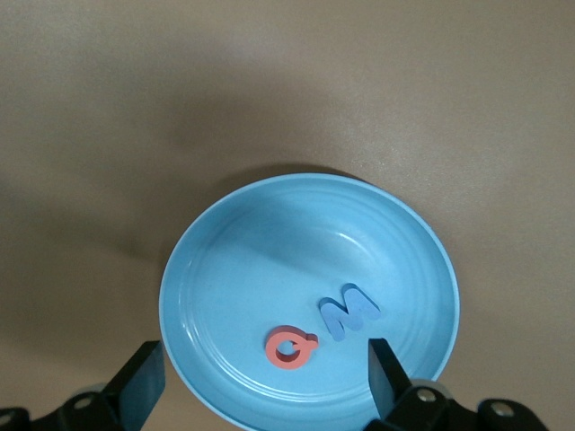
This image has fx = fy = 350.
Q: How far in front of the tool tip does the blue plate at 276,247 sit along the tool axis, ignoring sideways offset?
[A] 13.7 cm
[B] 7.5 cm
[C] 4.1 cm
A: [B] 7.5 cm
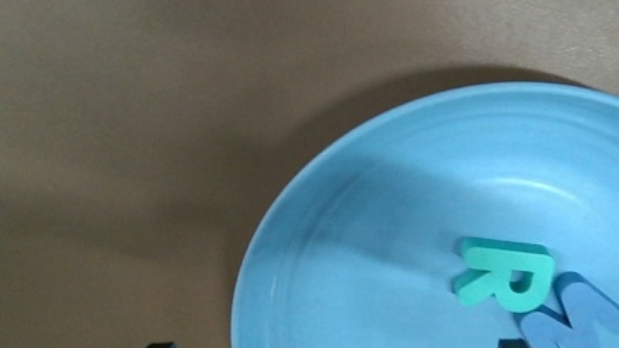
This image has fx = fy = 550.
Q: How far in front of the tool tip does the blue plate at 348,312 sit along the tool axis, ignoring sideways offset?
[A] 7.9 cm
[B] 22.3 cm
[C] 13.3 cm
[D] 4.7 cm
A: [D] 4.7 cm
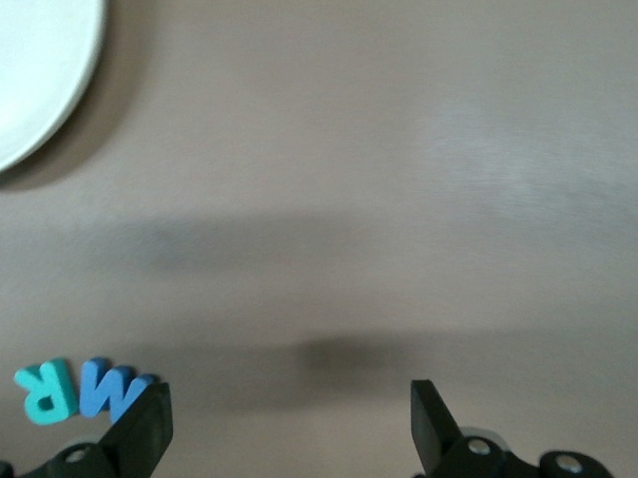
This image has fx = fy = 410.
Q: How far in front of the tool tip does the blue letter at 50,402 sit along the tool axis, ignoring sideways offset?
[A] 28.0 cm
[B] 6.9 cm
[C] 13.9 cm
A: [B] 6.9 cm
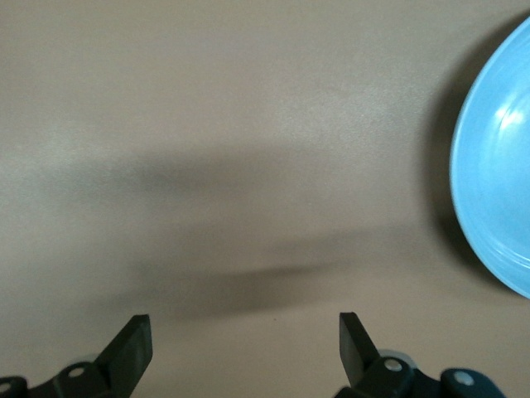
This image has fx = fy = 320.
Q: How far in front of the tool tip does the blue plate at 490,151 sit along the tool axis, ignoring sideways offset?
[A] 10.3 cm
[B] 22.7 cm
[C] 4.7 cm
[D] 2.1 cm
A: [C] 4.7 cm
